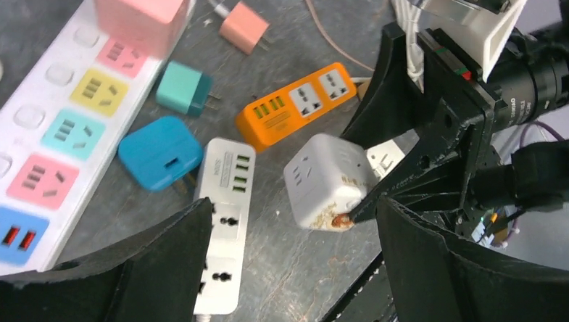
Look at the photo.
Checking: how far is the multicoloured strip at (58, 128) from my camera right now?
25.4 centimetres

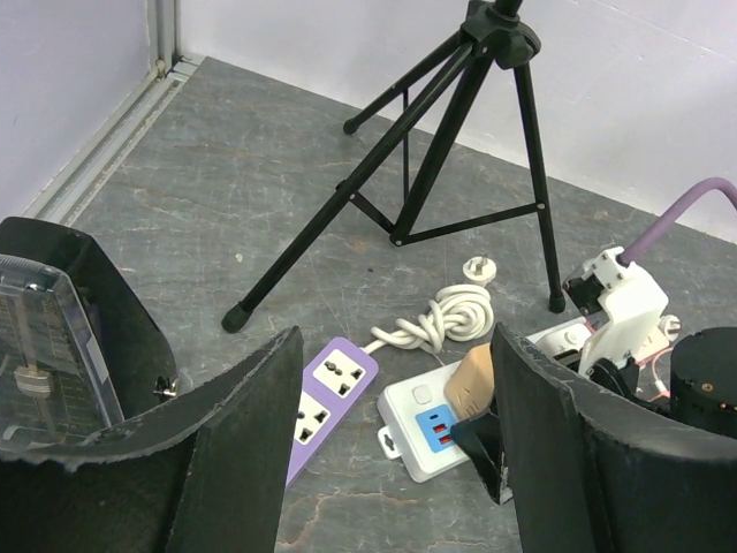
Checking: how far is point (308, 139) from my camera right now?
64.2 centimetres

